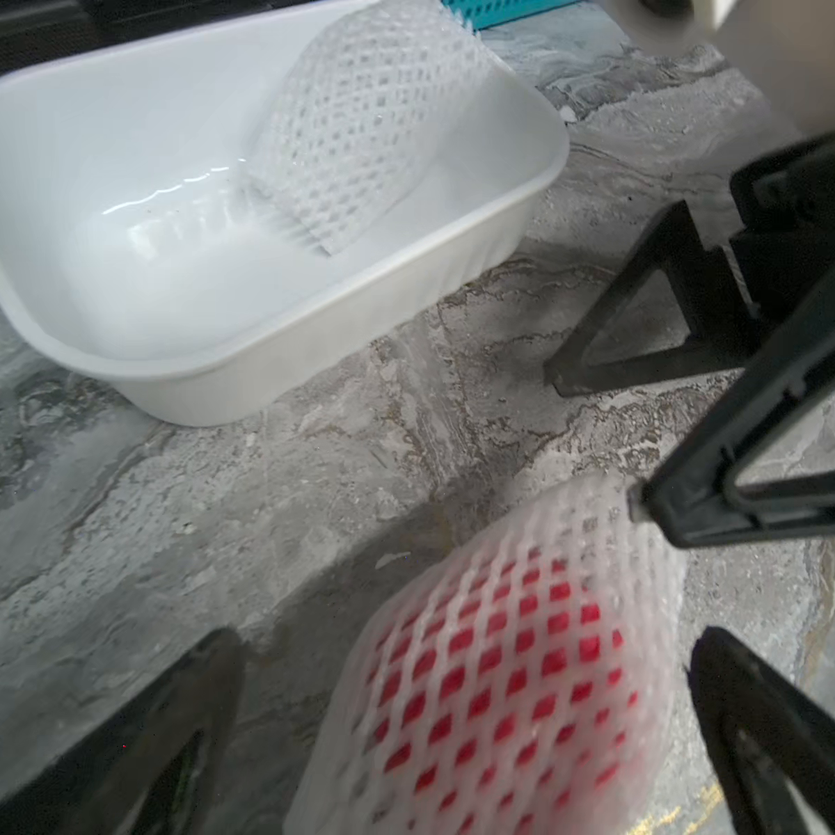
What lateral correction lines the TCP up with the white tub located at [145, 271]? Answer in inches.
6.3 inches to the left.

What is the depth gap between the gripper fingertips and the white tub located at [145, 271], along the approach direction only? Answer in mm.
About 169 millimetres.

